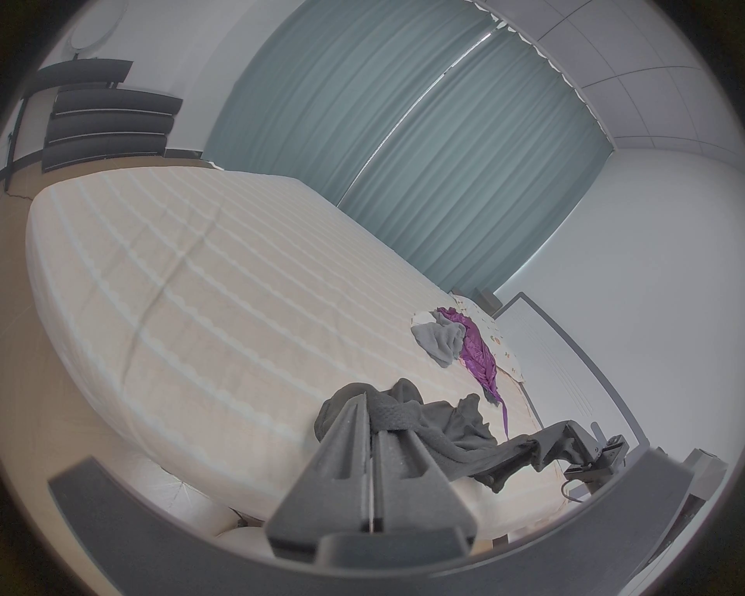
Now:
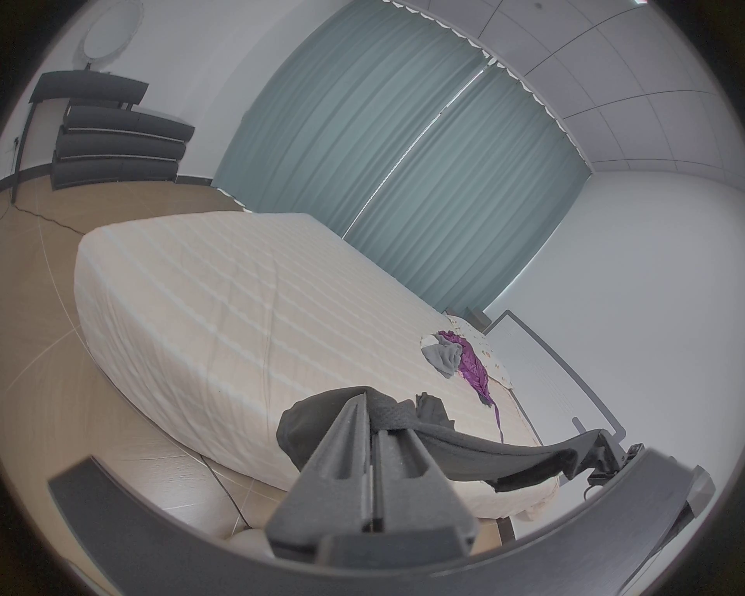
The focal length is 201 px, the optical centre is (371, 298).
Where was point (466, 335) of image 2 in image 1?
[473, 317]
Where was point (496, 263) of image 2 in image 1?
[510, 240]
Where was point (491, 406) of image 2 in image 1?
[498, 405]
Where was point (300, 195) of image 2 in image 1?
[292, 163]
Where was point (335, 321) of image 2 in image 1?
[281, 280]
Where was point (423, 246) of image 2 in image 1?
[427, 216]
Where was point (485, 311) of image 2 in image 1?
[496, 293]
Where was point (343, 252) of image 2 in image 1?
[330, 216]
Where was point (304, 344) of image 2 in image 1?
[214, 303]
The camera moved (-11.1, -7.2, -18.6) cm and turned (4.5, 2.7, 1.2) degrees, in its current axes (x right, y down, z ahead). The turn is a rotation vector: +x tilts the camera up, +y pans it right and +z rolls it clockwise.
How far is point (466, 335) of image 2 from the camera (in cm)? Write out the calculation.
Same point in image 1: (473, 317)
Lens distortion: small
Corrected for the turn = (473, 317) rotated by (-4.5, -2.7, -1.2) degrees = (463, 330)
Disparity in y = 330 − 335 = -5 px, too small to triangulate
Depth ≈ 146.5 cm
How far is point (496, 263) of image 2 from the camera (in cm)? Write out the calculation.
Same point in image 1: (510, 240)
Lens distortion: too large to triangulate
Depth ≈ 188.0 cm
